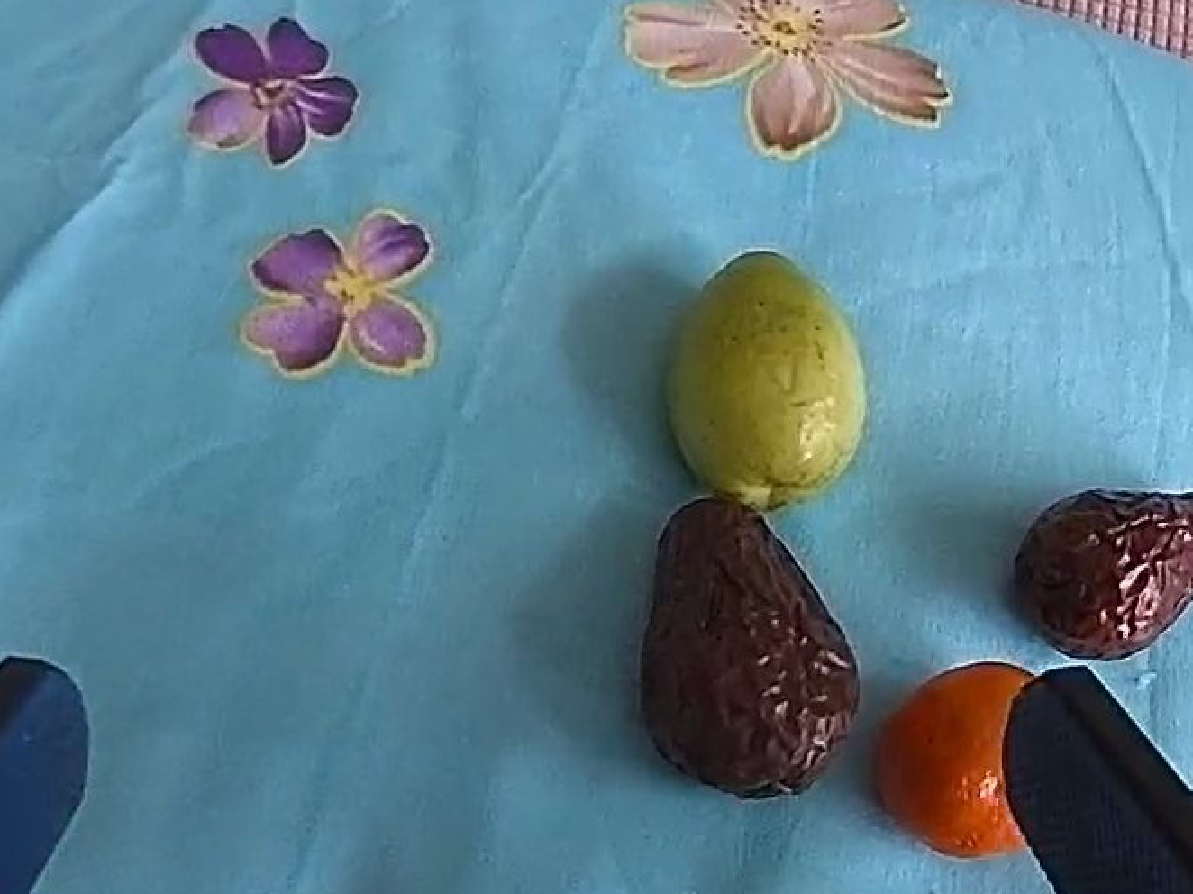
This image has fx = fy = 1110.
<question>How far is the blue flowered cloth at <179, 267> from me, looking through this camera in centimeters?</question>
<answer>roughly 23.0 centimeters</answer>
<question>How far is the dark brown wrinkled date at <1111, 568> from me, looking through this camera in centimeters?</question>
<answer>roughly 18.6 centimeters</answer>
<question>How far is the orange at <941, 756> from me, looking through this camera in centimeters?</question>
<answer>roughly 17.0 centimeters</answer>
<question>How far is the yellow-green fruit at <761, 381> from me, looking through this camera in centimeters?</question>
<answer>roughly 20.2 centimeters</answer>
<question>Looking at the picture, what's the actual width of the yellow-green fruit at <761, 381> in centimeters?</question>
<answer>roughly 3.8 centimeters</answer>
